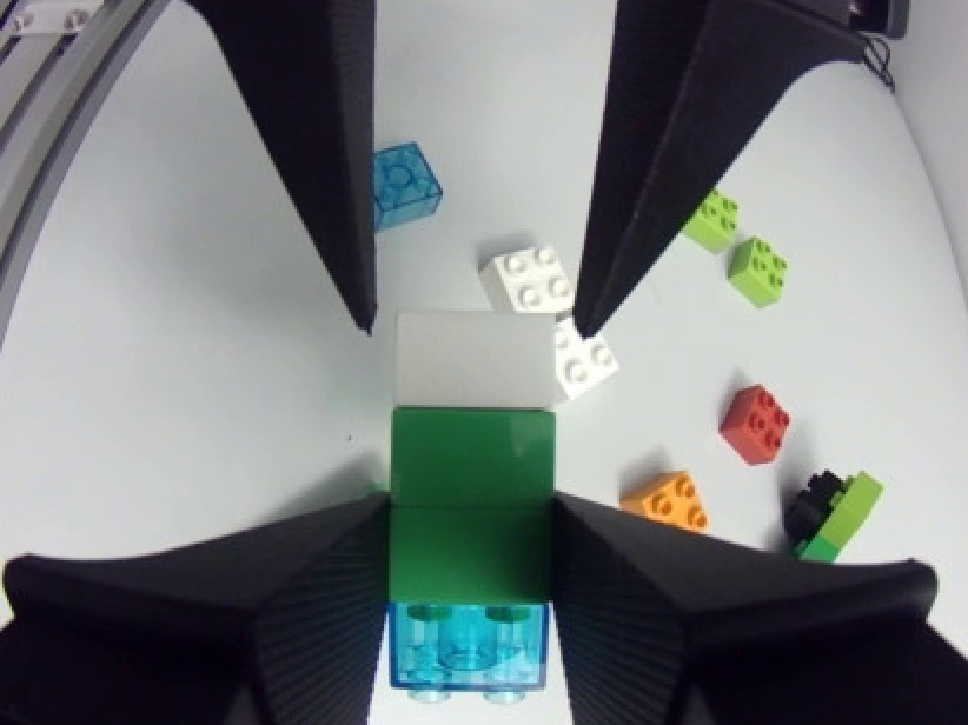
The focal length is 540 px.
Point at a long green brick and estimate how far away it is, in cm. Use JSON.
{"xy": [469, 554], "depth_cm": 9.6}
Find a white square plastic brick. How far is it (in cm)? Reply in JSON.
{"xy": [585, 356], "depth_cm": 23.1}
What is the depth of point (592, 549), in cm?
7.1
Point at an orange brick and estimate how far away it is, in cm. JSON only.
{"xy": [665, 500], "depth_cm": 22.3}
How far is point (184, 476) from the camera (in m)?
0.184
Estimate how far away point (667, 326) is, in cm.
27.7
